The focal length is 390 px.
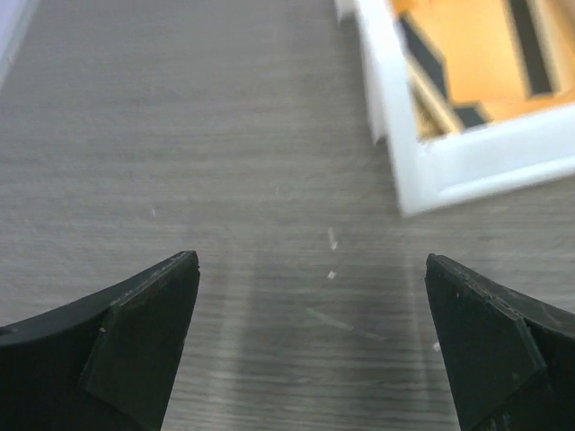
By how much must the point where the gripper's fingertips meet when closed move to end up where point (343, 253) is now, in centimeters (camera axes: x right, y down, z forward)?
(1.8, 0.0, 3.6)

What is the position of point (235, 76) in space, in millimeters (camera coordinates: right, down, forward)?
(-31, -86, 244)

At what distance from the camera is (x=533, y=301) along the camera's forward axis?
0.092 m

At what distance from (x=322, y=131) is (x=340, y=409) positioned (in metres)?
0.138

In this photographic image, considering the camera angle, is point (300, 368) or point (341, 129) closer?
point (300, 368)

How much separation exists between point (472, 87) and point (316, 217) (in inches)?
3.86

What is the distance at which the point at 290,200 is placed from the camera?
0.203 meters

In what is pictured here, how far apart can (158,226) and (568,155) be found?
0.642ft

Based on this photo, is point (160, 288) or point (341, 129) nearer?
point (160, 288)

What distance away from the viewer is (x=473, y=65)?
0.598 ft

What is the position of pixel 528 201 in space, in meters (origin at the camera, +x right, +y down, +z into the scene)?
(0.113, -0.007, 0.172)

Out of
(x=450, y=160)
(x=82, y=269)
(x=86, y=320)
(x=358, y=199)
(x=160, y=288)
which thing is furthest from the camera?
(x=82, y=269)

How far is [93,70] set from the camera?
277 millimetres

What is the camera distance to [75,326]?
8.4cm

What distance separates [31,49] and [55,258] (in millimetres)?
176

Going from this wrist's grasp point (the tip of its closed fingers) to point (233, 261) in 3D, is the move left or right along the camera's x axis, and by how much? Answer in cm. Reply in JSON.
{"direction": "left", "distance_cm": 3.6}

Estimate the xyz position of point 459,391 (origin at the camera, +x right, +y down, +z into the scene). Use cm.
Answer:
(5.2, 5.3, 11.2)

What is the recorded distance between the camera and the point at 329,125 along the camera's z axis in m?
0.214

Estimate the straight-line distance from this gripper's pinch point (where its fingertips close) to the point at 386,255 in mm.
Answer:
49

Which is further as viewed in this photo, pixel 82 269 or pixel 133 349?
pixel 82 269

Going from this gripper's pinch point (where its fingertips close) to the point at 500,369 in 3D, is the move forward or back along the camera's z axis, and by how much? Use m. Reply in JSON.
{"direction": "back", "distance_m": 0.063}

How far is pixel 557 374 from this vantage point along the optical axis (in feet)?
0.214

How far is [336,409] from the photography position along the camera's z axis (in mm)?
161

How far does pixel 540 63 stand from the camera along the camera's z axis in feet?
0.570

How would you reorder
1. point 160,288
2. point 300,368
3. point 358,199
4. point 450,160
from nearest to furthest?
1. point 160,288
2. point 450,160
3. point 300,368
4. point 358,199

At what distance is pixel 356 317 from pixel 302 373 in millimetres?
34
